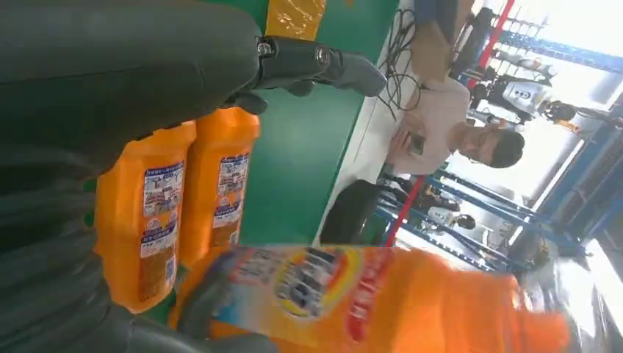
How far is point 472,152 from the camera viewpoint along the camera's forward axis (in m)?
1.359

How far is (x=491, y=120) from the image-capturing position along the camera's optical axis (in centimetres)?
347.0

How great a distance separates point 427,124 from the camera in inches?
59.39

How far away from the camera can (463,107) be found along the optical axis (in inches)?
59.42

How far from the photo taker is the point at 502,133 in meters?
1.257

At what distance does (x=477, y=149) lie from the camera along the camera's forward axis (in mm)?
1325

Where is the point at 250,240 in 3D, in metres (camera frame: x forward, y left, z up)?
(0.669, 0.139, -0.131)

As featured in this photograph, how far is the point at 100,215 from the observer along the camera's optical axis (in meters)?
0.298

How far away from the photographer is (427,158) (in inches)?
62.08

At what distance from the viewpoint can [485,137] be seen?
4.271ft
